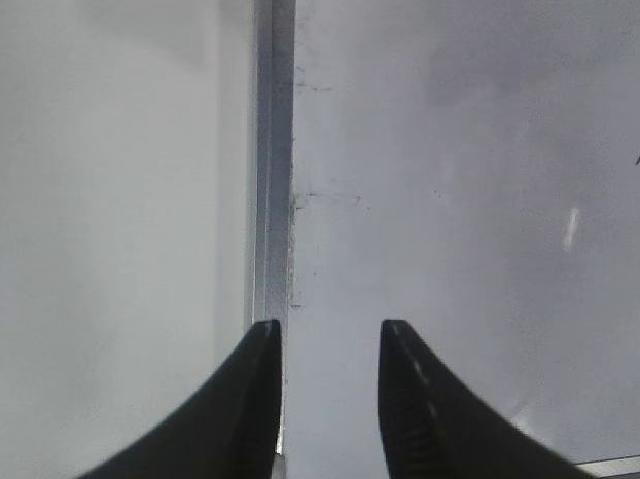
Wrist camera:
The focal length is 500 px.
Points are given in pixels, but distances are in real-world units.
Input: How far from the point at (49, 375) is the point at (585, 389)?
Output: ~28.0 centimeters
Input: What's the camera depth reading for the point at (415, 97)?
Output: Roughly 24.4 centimeters.
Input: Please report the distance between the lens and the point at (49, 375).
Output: That's 22.7 centimeters.
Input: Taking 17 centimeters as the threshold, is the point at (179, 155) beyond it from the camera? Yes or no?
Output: yes
